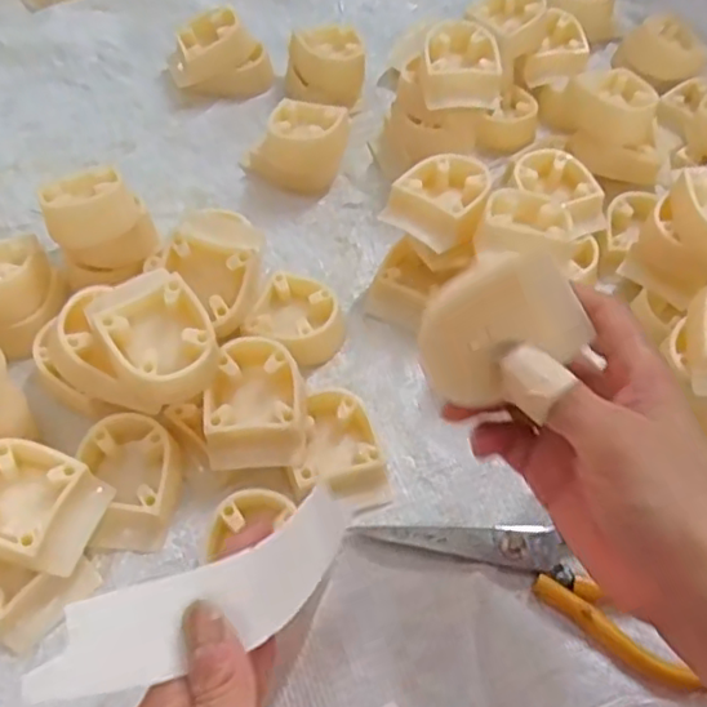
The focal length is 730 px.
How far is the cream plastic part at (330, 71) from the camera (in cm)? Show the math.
Edge pixels: (327, 24), (327, 104)
True size ≈ 5.6 cm
Apparent size = 104 - 24 = 80 px
Depth = focal length * true size / apparent size = 730 * 5.6 / 80 = 51.1 cm
